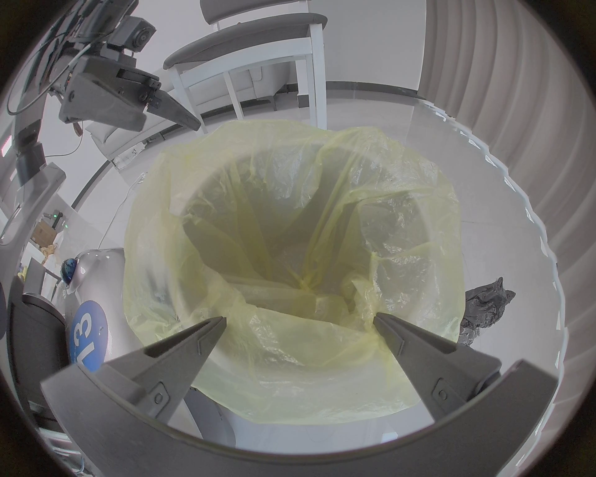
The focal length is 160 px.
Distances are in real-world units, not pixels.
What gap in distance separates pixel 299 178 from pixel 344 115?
3.281ft

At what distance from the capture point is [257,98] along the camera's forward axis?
0.911m

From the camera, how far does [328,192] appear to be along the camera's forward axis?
0.179 meters

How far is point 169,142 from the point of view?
3.574ft

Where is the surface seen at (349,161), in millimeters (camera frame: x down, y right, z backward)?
(-77, 53, -148)

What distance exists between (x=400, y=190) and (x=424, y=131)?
1.045 metres

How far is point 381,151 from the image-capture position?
0.129 meters

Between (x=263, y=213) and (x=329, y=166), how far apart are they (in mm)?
104

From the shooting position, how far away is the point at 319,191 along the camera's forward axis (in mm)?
182

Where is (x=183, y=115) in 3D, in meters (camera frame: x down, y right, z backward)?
(-0.132, -0.122, -0.123)

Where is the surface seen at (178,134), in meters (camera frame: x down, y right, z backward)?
(-0.994, -1.139, -1.151)

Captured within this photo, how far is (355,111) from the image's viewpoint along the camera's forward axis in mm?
859

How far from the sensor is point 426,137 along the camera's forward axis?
63.7 centimetres

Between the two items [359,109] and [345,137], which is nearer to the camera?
[345,137]

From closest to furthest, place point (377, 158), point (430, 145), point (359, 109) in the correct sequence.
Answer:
point (377, 158)
point (430, 145)
point (359, 109)

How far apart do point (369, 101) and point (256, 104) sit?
963 millimetres

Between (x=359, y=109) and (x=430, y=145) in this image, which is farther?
(x=359, y=109)

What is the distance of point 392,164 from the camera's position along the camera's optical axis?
0.393 feet

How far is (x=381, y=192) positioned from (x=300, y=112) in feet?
3.769

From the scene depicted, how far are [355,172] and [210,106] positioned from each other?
1450mm

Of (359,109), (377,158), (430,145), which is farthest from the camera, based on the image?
(359,109)

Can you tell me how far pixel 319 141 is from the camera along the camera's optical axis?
15.2 cm

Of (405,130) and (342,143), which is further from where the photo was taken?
(405,130)
